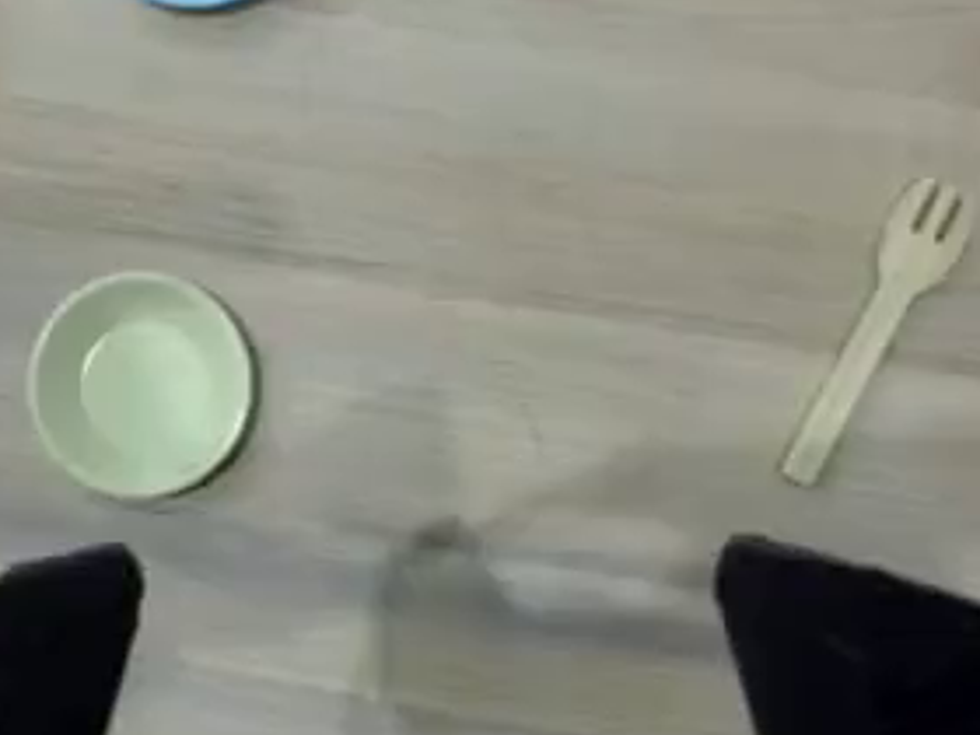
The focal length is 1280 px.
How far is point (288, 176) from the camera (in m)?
0.454
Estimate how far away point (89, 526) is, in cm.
45.7
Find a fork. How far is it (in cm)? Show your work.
Pixel: (876, 330)
Opposite edges: (815, 485), (948, 184)
Size in pixels = sqrt((948 - 815)^2 + (485 - 184)^2) = 329 px
Real size: about 11.1 cm
Depth = focal length * real size / size in pixels = 1280 * 11.1 / 329 = 43.2 cm
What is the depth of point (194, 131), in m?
0.456
